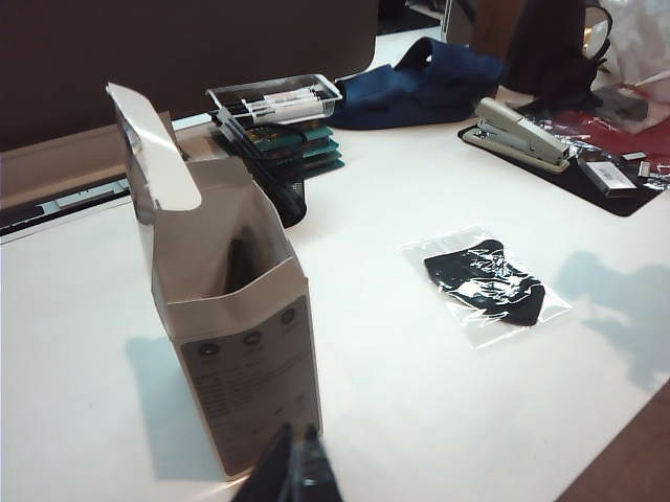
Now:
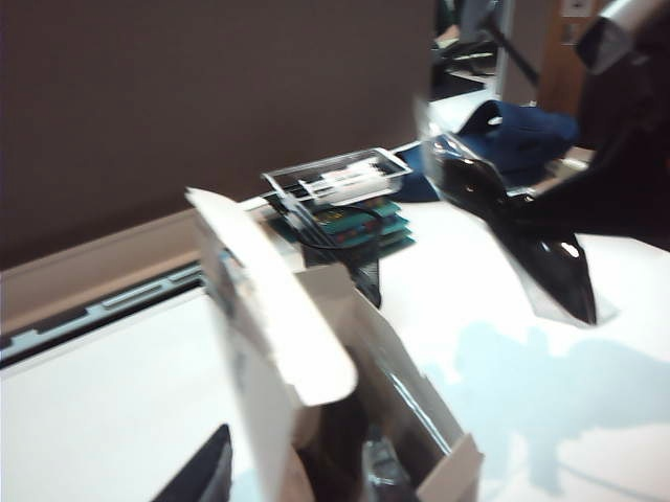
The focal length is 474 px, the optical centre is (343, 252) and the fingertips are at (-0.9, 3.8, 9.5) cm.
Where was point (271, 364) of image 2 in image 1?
[145, 192]
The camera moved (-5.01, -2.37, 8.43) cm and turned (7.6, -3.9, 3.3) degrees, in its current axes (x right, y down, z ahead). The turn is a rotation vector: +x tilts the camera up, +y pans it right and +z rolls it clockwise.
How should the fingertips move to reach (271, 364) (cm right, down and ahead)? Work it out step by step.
Same point in image 1: (145, 192)
Lens distortion: small
With the camera's turn undone = (145, 192) rotated by (-7.6, 3.9, -3.3) degrees = (182, 266)
Disparity in y = 266 - 364 = -98 px
Pixels from centre = 266 - 252 = 14 px
Depth = (focal length · move down - pixels from centre · move ahead) / disparity = (474 · (-2.37) - 14 · 8.43) / (-98) = (-1123.38 - 118.02) / (-98) = -1241.4 / (-98) = 12.7 cm
Right of the camera = (x - centre x) · depth / focal length = (271 - 343) · 12.7 / 474 = -1.9 cm
Down from the camera = (y - centre y) · depth / focal length = (364 - 252) · 12.7 / 474 = 3.0 cm
Offset = (right, down, depth) - fingertips = (-1.9, 3.0, 12.7) - (-0.9, 3.8, 9.5) = (-1.0, -0.8, 3.2) cm
Between the fingers? no
